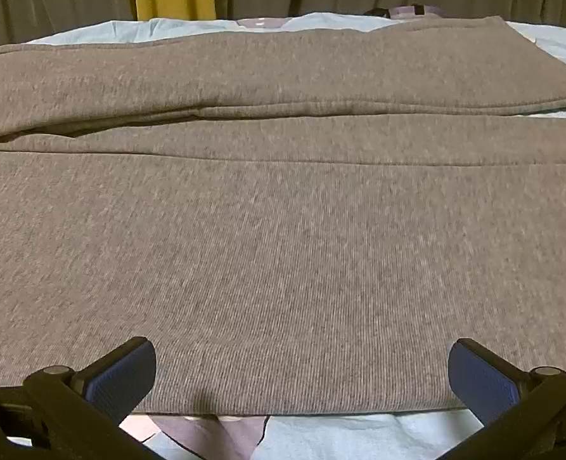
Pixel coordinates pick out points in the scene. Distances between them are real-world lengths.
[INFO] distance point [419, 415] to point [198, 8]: 45.4 inches
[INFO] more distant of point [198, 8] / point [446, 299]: point [198, 8]
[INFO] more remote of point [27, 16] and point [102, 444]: point [27, 16]
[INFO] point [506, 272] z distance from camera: 9.3 inches
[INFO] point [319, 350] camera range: 8.3 inches
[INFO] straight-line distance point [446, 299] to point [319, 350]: 2.8 inches
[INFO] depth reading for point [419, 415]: 7.4 inches
